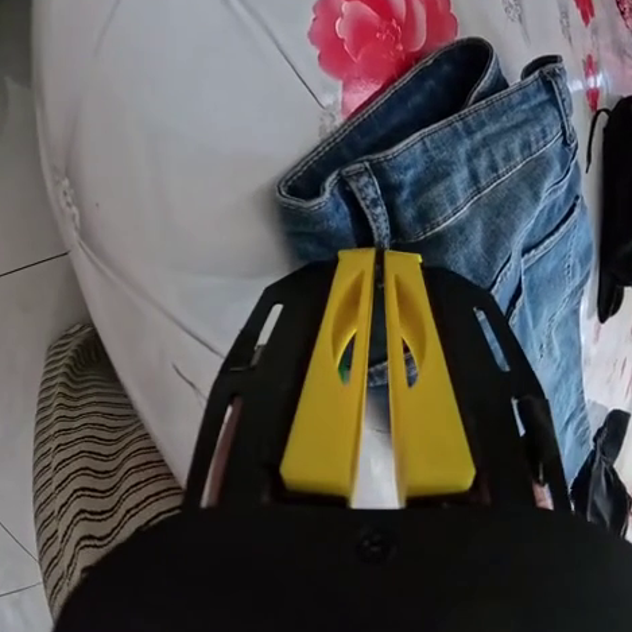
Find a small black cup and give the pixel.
not in the image

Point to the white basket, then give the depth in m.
not found

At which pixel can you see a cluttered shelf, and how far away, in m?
no cluttered shelf in this image

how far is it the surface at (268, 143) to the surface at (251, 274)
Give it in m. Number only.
0.061

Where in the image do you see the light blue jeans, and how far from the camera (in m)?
(469, 174), 0.193 m

